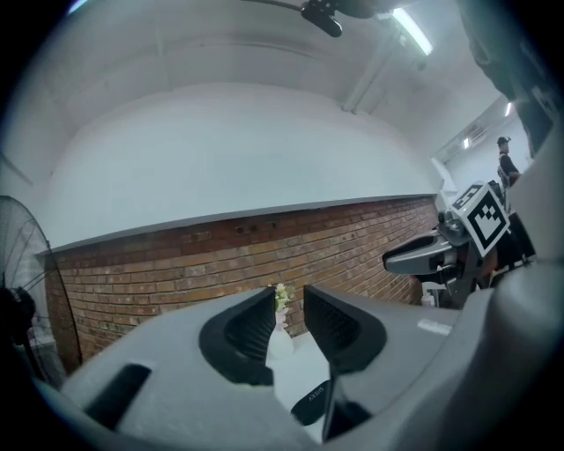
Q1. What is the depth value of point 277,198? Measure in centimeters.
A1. 66.6 centimeters

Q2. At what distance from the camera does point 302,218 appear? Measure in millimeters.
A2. 827 millimeters

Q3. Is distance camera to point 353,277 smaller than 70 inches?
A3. yes

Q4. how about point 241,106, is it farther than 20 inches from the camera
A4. yes

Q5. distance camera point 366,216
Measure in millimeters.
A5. 986 millimeters

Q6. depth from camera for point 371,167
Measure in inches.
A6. 39.8 inches

